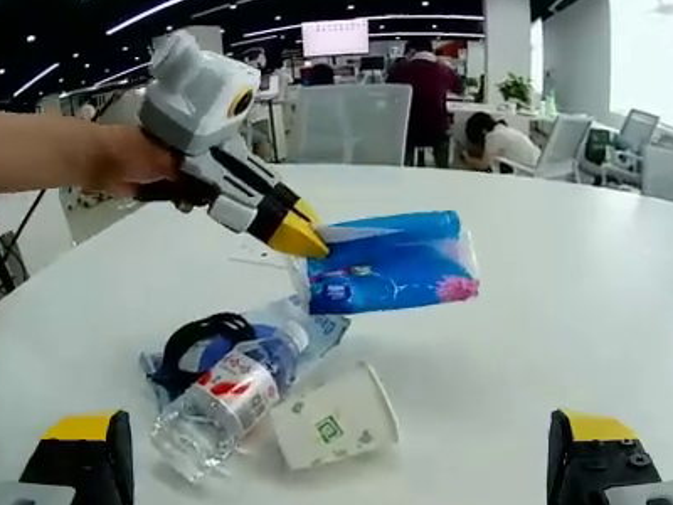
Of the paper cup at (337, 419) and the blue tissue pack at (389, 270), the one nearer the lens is the paper cup.
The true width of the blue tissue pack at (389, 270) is 3 inches.
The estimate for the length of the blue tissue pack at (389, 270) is 6 inches.
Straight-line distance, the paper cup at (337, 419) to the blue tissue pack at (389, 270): 5 inches.
